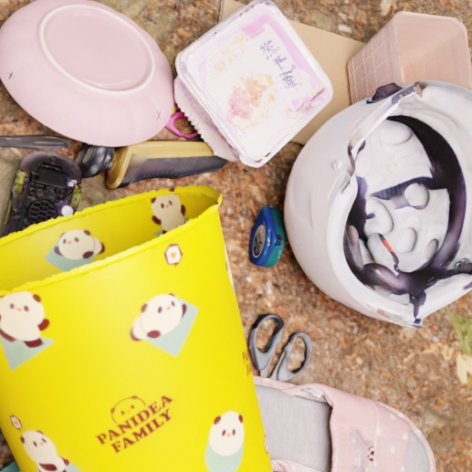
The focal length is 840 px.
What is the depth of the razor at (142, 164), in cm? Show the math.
Edges: (79, 168), (225, 160)
Real size across the line of sight ≈ 15.0 cm
Size in the image = √((225 - 79)² + (168 - 160)²) = 146 px
Distance from the camera = focal length × real size / size in the image = 840 × 15.0 / 146 = 86.3 cm
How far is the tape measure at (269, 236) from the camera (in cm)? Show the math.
Edges: (272, 207), (261, 266)
Real size across the line of sight ≈ 6.3 cm
Size in the image = √((272 - 261)² + (266 - 207)²) = 60 px
Distance from the camera = focal length × real size / size in the image = 840 × 6.3 / 60 = 88.2 cm
